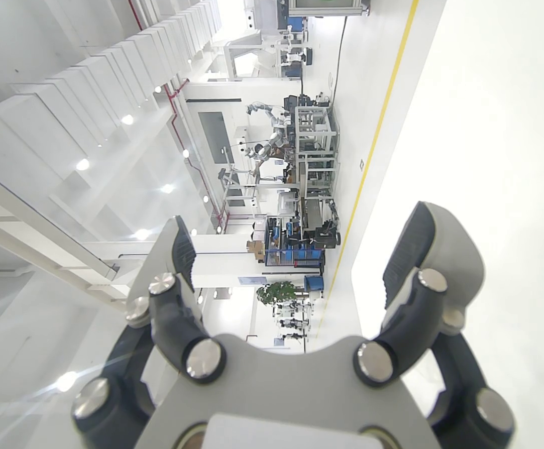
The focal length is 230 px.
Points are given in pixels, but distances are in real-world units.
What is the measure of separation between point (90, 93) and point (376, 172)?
3890mm

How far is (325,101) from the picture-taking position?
4.197 metres

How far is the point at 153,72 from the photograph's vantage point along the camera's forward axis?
4012mm

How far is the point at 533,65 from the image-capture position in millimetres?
195

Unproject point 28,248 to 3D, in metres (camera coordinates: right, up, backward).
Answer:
(-3.501, -0.305, -3.649)

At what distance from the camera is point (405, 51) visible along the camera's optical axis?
1.581 meters

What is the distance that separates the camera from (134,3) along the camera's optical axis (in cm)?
429.3

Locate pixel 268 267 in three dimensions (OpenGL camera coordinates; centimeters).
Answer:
(-5.0, -105.5, -586.3)

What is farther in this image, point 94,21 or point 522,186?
point 94,21

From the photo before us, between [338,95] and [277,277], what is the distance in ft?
14.574

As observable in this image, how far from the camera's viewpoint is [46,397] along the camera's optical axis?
4.289 m

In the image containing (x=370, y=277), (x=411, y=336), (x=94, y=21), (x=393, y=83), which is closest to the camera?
(x=411, y=336)

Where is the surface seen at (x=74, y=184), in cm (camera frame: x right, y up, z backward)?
(-316.1, 69.1, -387.9)

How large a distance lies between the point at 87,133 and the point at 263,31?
4.792 meters

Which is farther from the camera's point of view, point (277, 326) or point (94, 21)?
point (277, 326)

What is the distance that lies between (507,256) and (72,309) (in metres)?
6.190

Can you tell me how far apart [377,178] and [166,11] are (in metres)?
6.077

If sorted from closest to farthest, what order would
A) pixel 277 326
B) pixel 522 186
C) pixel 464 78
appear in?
pixel 522 186 → pixel 464 78 → pixel 277 326

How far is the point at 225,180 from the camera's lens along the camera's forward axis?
283.82 inches

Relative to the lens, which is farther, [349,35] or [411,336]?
[349,35]

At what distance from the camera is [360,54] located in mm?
2529

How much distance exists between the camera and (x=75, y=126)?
3.037 meters

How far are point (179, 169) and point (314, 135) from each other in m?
4.082
